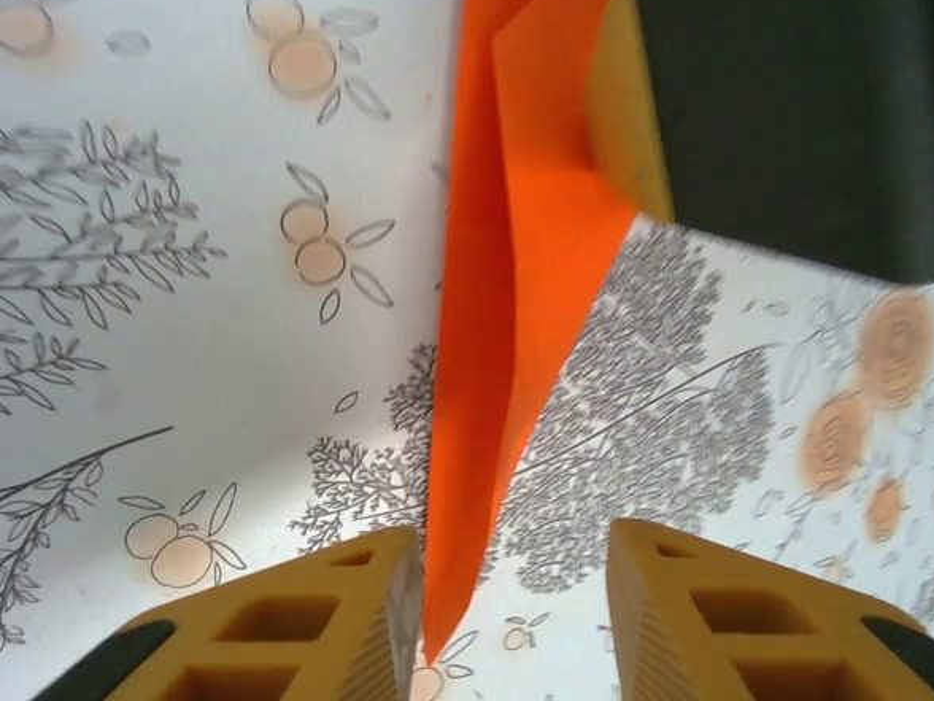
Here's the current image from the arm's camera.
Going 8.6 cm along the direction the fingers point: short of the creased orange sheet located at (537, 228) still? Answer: No.
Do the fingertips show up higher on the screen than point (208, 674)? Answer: Yes.
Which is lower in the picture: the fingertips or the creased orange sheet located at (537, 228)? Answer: The fingertips.
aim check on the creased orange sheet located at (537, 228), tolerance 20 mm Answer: No.
